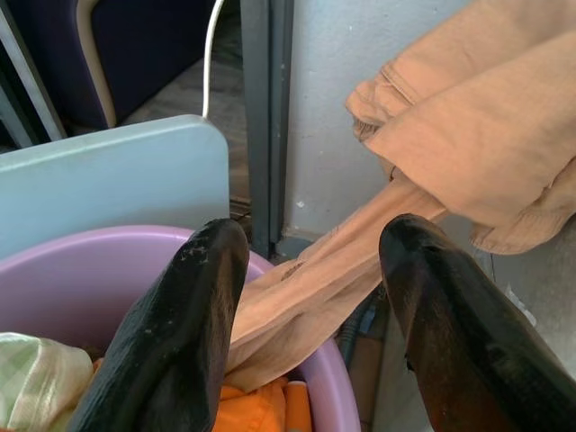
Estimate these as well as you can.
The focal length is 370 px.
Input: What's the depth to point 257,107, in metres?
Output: About 0.735 metres from the camera.
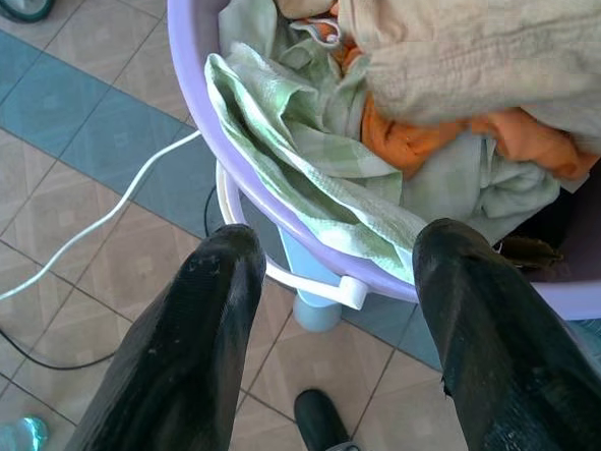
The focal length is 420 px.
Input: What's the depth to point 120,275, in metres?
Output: About 0.816 metres from the camera.
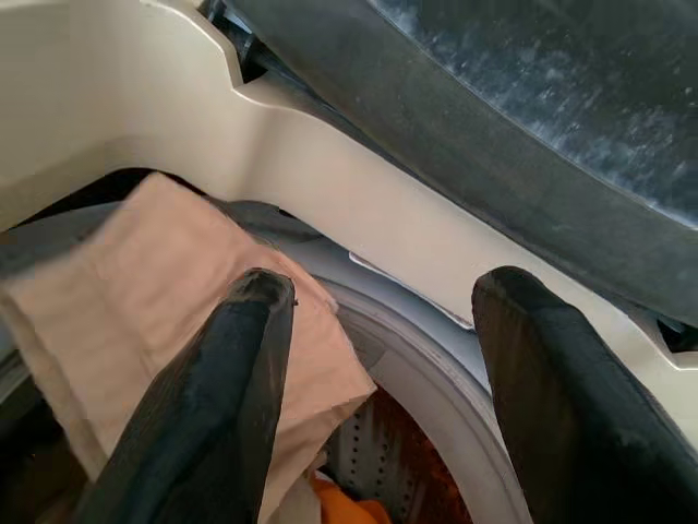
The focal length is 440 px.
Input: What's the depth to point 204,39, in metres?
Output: About 0.197 metres from the camera.
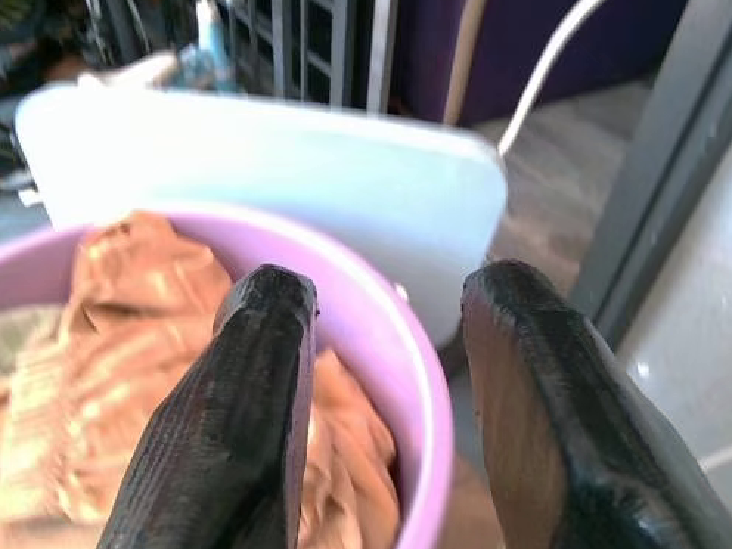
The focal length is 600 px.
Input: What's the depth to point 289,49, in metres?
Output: About 1.325 metres from the camera.
